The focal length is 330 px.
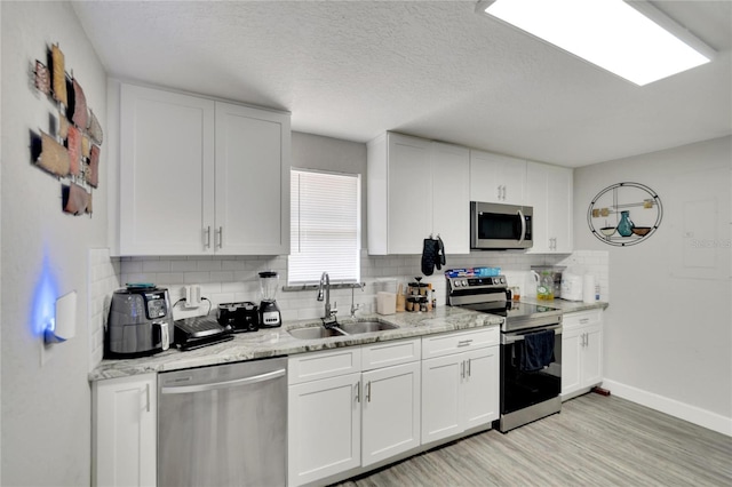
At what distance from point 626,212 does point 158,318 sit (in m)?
4.18

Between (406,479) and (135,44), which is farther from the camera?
(406,479)

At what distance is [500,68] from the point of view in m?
1.72

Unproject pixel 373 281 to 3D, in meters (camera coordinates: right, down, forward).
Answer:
(0.07, 0.34, 2.95)

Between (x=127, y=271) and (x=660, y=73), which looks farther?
(x=127, y=271)

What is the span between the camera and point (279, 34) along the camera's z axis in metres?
1.46

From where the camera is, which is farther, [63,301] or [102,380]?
[102,380]

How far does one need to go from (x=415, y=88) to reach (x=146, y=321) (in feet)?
6.38

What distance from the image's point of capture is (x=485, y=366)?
2.67m

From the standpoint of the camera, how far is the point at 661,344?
3.16 meters

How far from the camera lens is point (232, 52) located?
1580 millimetres

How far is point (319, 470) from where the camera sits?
202 cm

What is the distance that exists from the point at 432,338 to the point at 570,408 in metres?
1.86

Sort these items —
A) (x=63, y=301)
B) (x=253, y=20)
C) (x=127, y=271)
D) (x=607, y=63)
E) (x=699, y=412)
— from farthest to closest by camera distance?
(x=699, y=412) → (x=127, y=271) → (x=607, y=63) → (x=253, y=20) → (x=63, y=301)

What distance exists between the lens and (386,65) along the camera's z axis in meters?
1.71

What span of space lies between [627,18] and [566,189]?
2.80 m

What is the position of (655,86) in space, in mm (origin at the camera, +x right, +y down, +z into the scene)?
(1655, -898, 1904)

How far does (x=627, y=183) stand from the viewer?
3422mm

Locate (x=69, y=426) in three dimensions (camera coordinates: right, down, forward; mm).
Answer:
(-1122, 694, 1261)

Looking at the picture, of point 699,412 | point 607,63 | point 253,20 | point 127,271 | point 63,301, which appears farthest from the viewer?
point 699,412

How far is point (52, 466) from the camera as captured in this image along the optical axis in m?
1.10

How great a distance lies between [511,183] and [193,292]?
9.88 ft

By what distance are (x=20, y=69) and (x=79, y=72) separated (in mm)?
568
